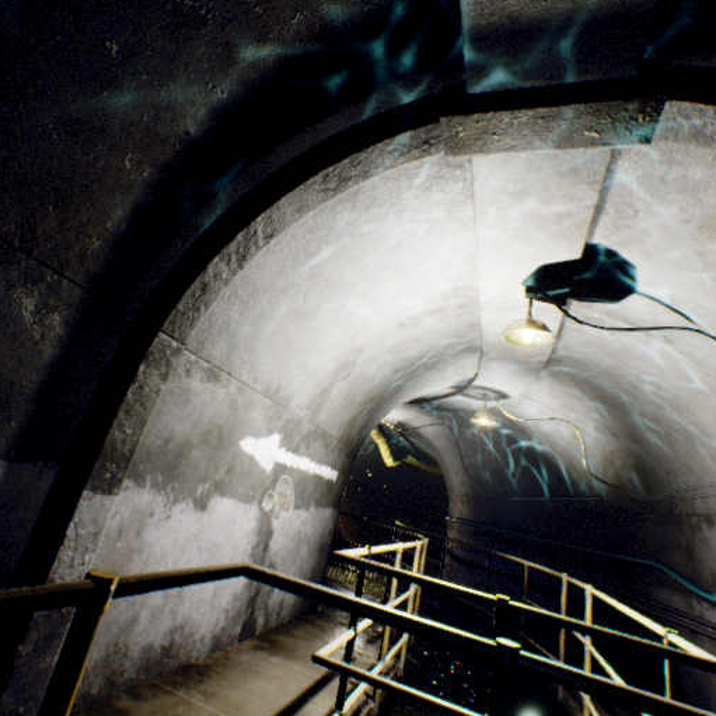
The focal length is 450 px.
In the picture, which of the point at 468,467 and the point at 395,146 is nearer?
the point at 395,146

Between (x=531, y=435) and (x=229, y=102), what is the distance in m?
8.45

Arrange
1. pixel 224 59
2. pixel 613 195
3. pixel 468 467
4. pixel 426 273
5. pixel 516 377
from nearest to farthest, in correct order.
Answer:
pixel 224 59
pixel 613 195
pixel 426 273
pixel 516 377
pixel 468 467

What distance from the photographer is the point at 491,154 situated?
2.68 meters

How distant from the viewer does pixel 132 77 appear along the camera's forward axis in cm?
189

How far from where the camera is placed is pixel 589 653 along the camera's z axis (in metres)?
4.84

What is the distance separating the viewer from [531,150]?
2597mm

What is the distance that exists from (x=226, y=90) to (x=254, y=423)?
9.33 feet

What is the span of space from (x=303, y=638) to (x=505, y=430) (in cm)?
606

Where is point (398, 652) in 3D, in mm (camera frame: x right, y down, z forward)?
(455, 3438, 5593)

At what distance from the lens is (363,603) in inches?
59.7

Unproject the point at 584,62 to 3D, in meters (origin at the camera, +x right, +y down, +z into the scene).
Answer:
(1.11, -1.46, 2.19)

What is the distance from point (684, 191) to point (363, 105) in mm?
2064

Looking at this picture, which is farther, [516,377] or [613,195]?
[516,377]

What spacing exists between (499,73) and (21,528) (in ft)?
11.2

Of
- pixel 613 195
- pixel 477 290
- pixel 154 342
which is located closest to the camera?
pixel 154 342

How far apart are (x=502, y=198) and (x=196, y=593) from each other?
393 cm

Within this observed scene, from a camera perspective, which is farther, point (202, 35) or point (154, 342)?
point (154, 342)

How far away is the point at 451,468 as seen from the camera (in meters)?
12.0

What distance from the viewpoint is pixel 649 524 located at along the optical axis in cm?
676

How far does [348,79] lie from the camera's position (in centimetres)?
239

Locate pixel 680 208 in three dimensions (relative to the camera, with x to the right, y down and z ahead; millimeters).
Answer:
(2082, -986, 2998)

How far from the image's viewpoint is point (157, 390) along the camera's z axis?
8.70 ft
